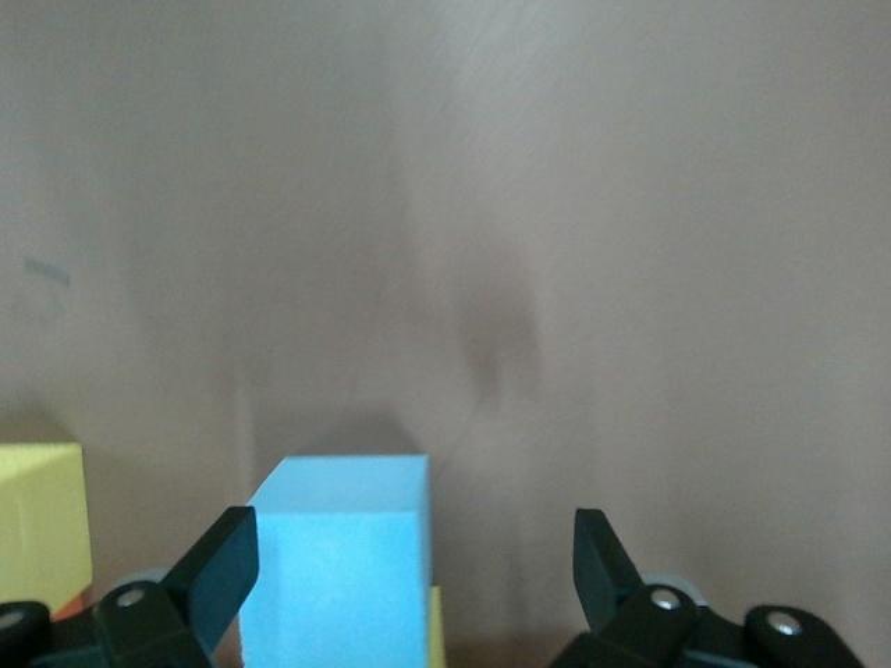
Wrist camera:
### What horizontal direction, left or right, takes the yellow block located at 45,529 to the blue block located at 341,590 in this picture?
right

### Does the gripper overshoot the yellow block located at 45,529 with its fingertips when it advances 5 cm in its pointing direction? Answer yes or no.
Yes.

